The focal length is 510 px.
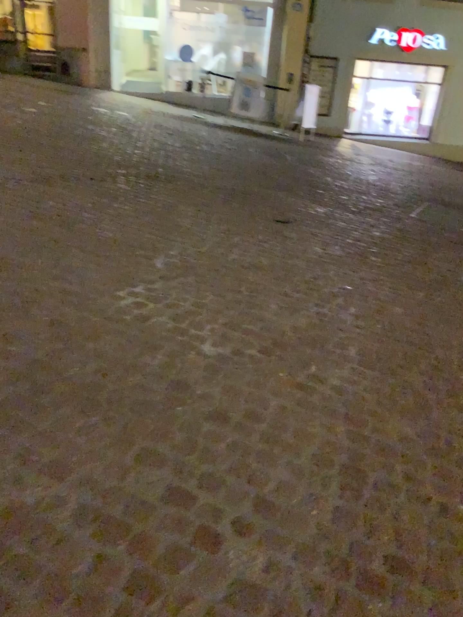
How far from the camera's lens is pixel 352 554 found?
1.50 metres

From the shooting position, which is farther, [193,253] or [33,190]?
[33,190]

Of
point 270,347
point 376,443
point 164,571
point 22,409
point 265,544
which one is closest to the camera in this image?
point 164,571

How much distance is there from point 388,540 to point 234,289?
1.79m

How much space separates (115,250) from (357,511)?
2283mm

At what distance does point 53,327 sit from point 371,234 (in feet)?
11.2

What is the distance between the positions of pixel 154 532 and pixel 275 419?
71 centimetres

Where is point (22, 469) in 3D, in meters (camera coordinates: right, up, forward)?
(-0.65, -0.53, 1.59)

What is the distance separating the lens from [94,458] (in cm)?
168

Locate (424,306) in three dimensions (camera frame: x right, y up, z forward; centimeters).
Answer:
(129, -3, 339)

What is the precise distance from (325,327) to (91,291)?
129cm

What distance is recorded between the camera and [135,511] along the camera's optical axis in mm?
1514

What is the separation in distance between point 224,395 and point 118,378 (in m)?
0.44

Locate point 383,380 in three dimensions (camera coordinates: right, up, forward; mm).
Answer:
(723, -374, 2412)

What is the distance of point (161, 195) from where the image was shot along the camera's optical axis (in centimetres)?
475

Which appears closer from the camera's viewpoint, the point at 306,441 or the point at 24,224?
the point at 306,441

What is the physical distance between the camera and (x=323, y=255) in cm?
402

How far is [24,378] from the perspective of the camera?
78.3 inches

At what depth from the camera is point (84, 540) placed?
1.40 meters

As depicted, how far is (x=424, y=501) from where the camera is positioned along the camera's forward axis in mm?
1750

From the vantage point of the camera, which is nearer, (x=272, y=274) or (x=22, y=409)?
(x=22, y=409)

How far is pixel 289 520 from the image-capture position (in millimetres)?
1570

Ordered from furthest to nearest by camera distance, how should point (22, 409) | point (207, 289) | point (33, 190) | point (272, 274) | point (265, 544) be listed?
point (33, 190) → point (272, 274) → point (207, 289) → point (22, 409) → point (265, 544)
